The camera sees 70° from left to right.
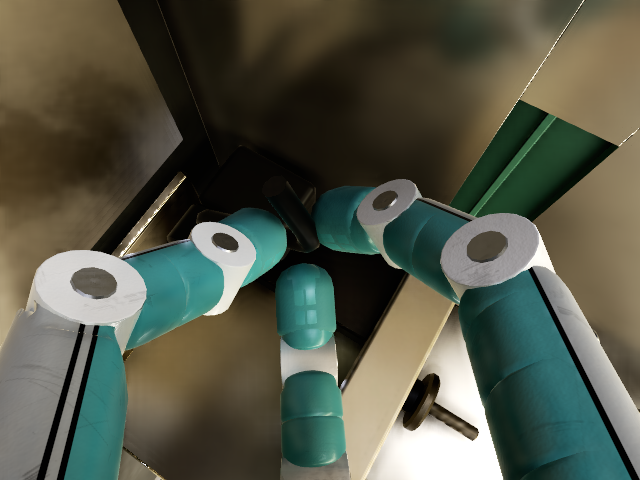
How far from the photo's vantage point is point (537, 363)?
6.1 centimetres

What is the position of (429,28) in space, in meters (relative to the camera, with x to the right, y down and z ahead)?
(0.027, -0.052, 0.112)

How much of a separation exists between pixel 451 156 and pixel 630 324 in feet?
0.326

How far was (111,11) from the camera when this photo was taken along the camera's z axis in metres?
0.141

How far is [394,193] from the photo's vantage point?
11.0 centimetres

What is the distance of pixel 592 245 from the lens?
0.482 feet

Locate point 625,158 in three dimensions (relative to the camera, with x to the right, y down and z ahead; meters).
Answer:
(0.075, -0.020, 0.112)

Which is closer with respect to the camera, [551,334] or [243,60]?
[551,334]

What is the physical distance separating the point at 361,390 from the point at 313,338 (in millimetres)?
69

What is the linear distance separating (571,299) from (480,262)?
0.049 ft

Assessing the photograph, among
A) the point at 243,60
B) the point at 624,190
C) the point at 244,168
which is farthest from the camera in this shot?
the point at 244,168

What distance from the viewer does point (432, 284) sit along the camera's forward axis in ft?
0.304

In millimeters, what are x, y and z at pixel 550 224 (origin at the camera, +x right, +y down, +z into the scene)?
(76, -5, 150)

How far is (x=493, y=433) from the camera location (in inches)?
2.47

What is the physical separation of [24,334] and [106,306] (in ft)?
0.039

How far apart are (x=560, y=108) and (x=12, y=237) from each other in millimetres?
168

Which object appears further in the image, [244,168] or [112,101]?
[244,168]

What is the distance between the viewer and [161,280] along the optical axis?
8.7 cm

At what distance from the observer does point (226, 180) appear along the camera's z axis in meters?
0.211

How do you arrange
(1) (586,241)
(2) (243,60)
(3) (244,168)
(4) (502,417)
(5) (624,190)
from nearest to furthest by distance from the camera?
(4) (502,417) → (5) (624,190) → (1) (586,241) → (2) (243,60) → (3) (244,168)

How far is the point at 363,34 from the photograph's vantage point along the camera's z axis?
0.411 ft

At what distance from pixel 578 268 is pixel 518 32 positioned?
3.79 inches
